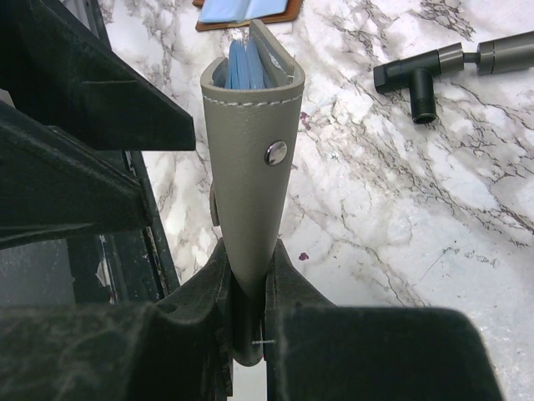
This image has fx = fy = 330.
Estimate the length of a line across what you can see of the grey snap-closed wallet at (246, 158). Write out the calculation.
Physical span ≈ 2.1 cm
Edges: (209, 153), (290, 165)
Span in the image = √((290 - 209)² + (165 - 153)²) = 82 px
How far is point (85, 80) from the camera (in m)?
0.133
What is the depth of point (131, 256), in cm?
40.3
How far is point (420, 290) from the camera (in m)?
0.264
